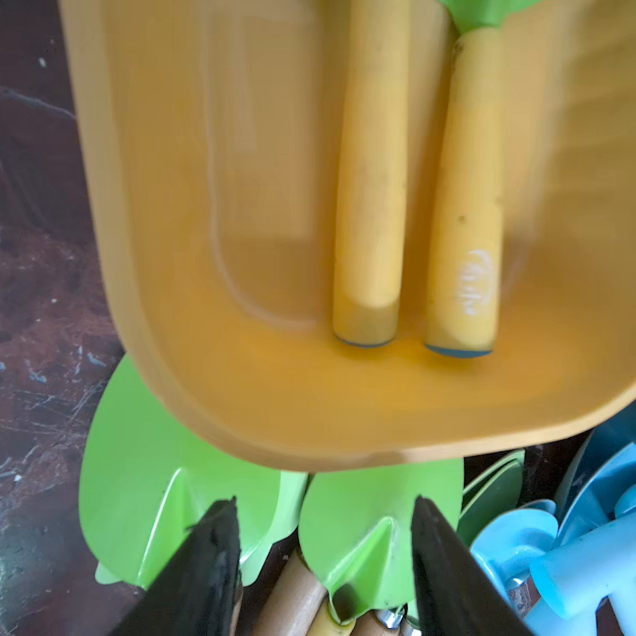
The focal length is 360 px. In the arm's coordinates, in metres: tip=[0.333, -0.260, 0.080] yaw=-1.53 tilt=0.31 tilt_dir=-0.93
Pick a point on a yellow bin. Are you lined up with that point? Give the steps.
Yellow bin: at (311, 418)
Where the gripper would land: (284, 394)
Gap right in the image ≈ 0.000 m
Gap up in the image ≈ 0.020 m (measured in the arm's xy plane; from this camera angle, the point appears below the landing spot)
Image right, in the arm's axes = (cos(yaw), sin(yaw)) = (cos(-1.53), sin(-1.53)) = (0.041, -0.999)
Image up, in the arm's axes = (-sin(yaw), cos(yaw)) = (0.999, 0.041)
Move = gap right × image right + gap up × image up = 0.000 × (0.041, -0.999) + 0.020 × (0.999, 0.041) = (0.020, 0.001) m
Goal = tip + move = (0.333, -0.260) + (0.020, 0.001) = (0.353, -0.259) m
Length of the move = √(0.020² + 0.001²) = 0.02002 m
Lined up (within 0.02 m)? 0.02002 ≥ 0.02, so no
